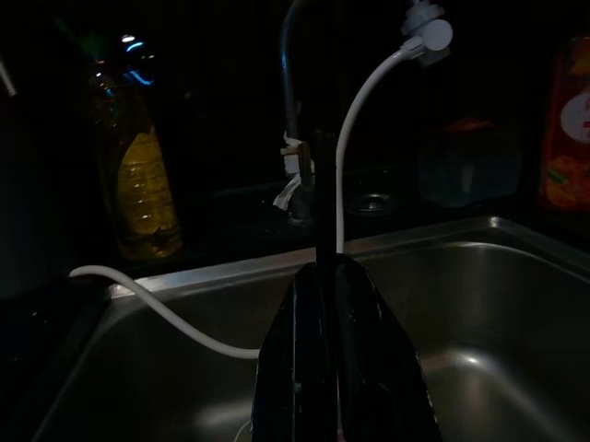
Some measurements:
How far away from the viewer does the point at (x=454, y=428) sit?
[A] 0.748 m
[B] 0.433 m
B
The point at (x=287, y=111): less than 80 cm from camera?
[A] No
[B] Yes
B
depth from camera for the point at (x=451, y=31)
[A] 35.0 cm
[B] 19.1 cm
A
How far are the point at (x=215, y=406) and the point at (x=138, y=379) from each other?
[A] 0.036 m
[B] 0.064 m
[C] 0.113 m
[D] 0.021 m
C
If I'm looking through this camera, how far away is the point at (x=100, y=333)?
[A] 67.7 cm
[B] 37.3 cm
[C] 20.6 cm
B
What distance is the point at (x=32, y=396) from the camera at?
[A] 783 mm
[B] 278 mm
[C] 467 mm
B
